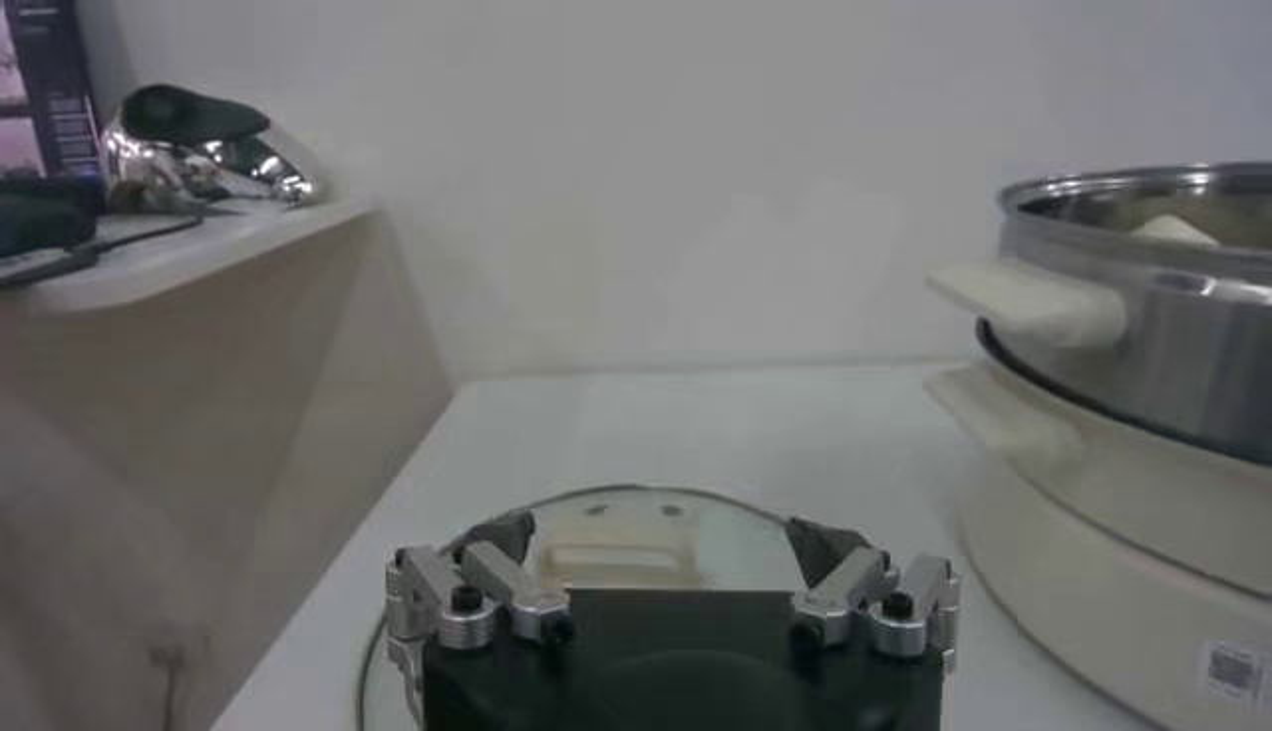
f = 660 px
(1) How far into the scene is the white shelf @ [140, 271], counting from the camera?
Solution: 38.6cm
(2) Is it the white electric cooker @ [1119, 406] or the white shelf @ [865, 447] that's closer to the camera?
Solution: the white electric cooker
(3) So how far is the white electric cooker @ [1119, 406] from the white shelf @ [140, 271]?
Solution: 51.4cm
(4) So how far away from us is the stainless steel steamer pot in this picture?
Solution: 24.8cm
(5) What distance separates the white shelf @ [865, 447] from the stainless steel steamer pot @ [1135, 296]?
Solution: 30.2cm
